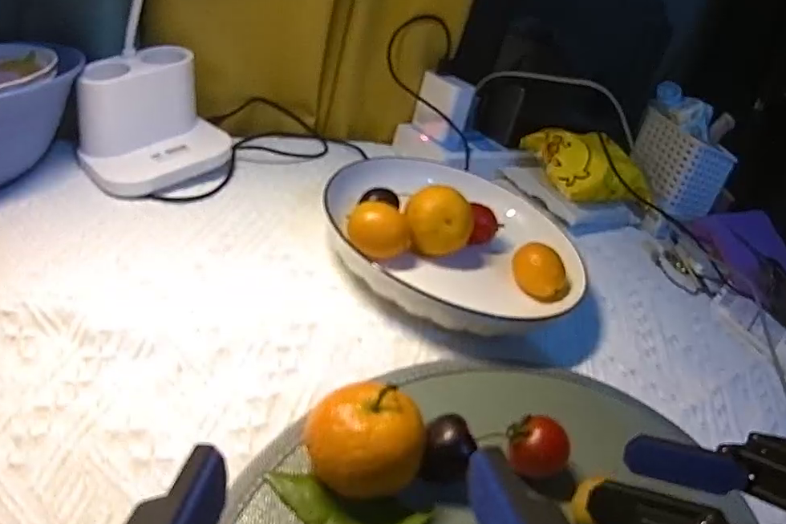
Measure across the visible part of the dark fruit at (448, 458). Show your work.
Actual span ≈ 2.8 cm
Edges: (445, 483), (455, 414)
Apparent span = √((455 − 445)² + (483 − 414)²) = 70 px
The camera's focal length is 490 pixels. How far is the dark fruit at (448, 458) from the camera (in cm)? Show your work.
Depth = focal length × actual span ÷ apparent span = 490 × 2.8 ÷ 70 = 19.6 cm
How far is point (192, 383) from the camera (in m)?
0.206
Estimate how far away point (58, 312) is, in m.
0.212
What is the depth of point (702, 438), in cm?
24.9
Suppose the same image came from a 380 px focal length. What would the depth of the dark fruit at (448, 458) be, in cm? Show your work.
Depth = focal length × actual span ÷ apparent span = 380 × 2.8 ÷ 70 = 15.2 cm
